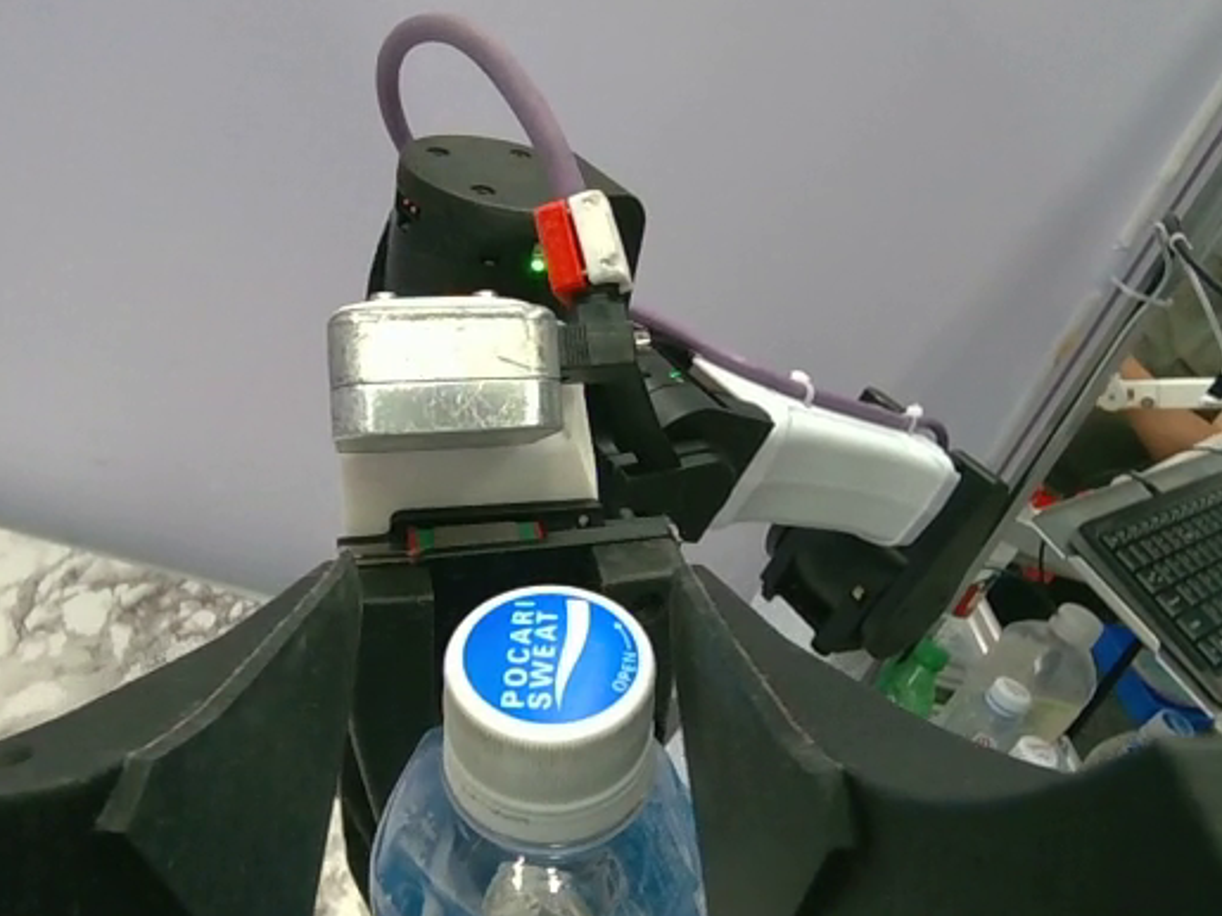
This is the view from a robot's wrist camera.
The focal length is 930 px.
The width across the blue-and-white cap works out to 2.8 centimetres.
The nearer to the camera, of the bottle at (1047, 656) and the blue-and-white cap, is the blue-and-white cap.
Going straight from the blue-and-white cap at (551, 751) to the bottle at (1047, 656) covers 87.2 centimetres.
